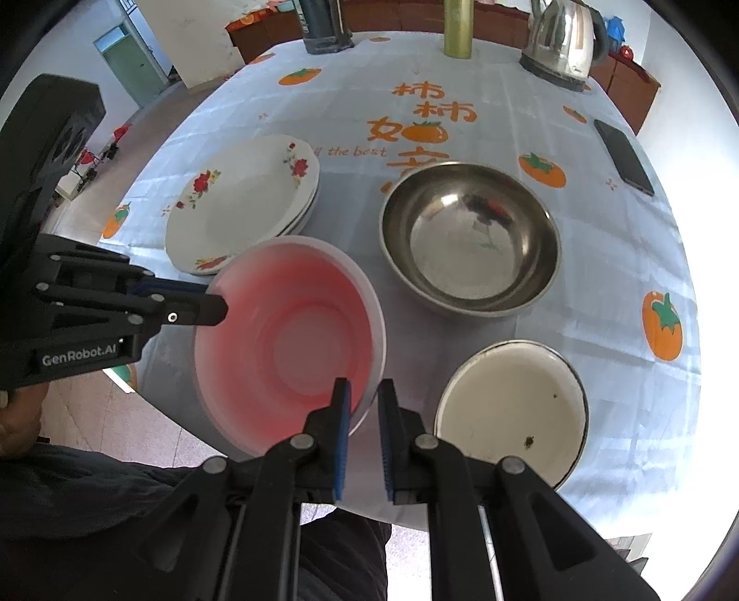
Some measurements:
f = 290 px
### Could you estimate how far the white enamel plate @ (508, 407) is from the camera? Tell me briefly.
The white enamel plate @ (508, 407) sits about 183 millimetres away.

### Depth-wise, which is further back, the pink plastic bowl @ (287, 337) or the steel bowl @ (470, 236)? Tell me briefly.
The more distant is the steel bowl.

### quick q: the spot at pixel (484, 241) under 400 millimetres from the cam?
Yes

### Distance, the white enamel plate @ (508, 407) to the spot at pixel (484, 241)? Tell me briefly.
About 130 millimetres apart.

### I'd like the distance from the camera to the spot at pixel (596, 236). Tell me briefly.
Close to 211 millimetres.

